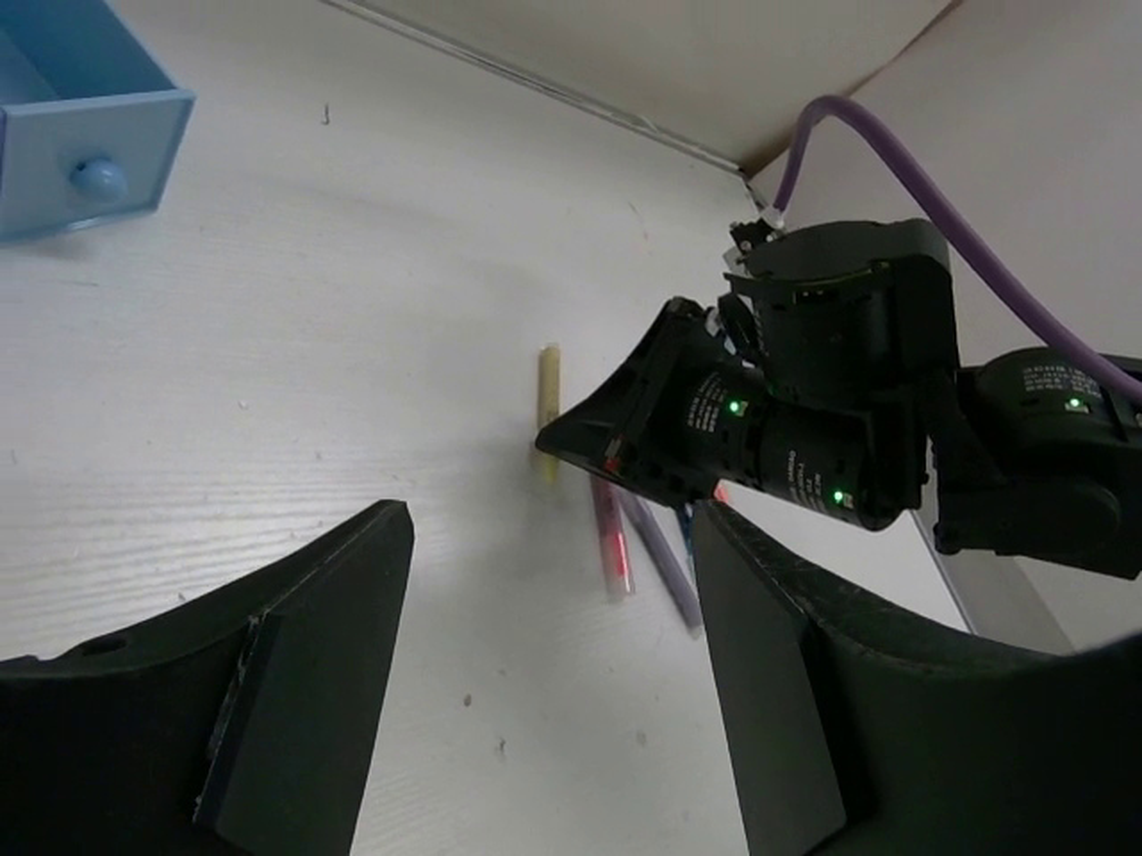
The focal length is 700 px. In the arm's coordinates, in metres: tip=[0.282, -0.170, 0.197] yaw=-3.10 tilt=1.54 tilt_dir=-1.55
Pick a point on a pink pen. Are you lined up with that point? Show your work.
Pink pen: pixel (612, 543)
Spot straight below the gripper: (272, 712)
Offset right in the image ≈ 0.173 m
Offset up in the image ≈ 0.127 m
Image right, in the arm's axes = (cos(yaw), sin(yaw)) = (cos(-3.10), sin(-3.10)) = (-0.999, -0.042)
Image up, in the arm's axes = (-sin(yaw), cos(yaw)) = (0.042, -0.999)
Move = offset right × image right + offset up × image up = 0.173 × (-0.999, -0.042) + 0.127 × (0.042, -0.999) = (-0.167, -0.134) m
Target = tip + move = (0.282, -0.170) + (-0.167, -0.134) = (0.115, -0.304) m
Length of the move = √((-0.167)² + (-0.134)²) = 0.214 m
Lined up (within 0.02 m)? 0.214 ≥ 0.02, so no
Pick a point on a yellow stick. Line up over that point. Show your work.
Yellow stick: pixel (548, 357)
Spot straight below the gripper: (272, 712)
Offset right in the image ≈ 0.121 m
Offset up in the image ≈ 0.250 m
Image right, in the arm's axes = (cos(yaw), sin(yaw)) = (cos(-3.10), sin(-3.10)) = (-0.999, -0.042)
Image up, in the arm's axes = (-sin(yaw), cos(yaw)) = (0.042, -0.999)
Move = offset right × image right + offset up × image up = 0.121 × (-0.999, -0.042) + 0.250 × (0.042, -0.999) = (-0.110, -0.255) m
Target = tip + move = (0.282, -0.170) + (-0.110, -0.255) = (0.172, -0.425) m
Length of the move = √((-0.110)² + (-0.255)²) = 0.278 m
Lined up already (within 0.02 m)? 0.278 ≥ 0.02, so no
